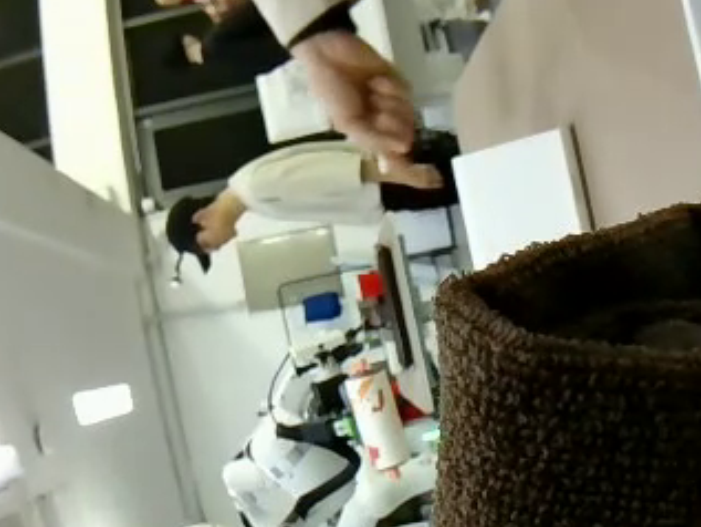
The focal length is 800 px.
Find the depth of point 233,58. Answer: 4.27 metres
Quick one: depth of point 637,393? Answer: 0.08 metres
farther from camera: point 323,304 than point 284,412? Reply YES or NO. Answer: YES
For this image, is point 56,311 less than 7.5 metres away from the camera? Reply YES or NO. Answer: YES
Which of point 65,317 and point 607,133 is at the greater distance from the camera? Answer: point 65,317
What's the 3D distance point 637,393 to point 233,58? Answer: 4.40 metres
